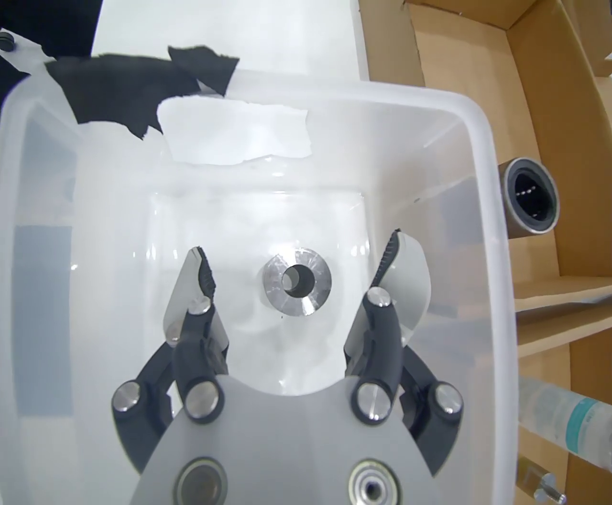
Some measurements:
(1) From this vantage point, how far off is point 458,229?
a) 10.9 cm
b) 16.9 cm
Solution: a
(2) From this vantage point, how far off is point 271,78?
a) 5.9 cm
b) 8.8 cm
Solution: b
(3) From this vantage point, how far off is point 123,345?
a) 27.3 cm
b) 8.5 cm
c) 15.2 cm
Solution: c
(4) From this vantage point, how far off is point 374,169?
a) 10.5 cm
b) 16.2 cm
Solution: b
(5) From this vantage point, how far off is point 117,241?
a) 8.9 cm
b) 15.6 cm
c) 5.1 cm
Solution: b
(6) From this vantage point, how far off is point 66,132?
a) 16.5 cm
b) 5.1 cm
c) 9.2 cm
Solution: c
